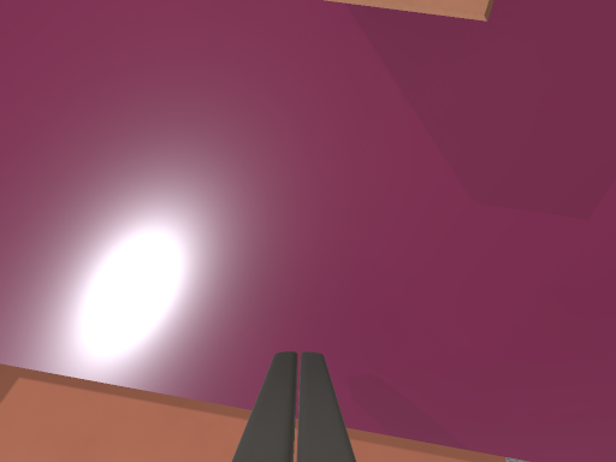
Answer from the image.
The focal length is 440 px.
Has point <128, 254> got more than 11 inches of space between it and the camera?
No
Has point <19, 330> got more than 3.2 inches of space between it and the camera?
Yes
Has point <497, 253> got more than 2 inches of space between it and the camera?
Yes
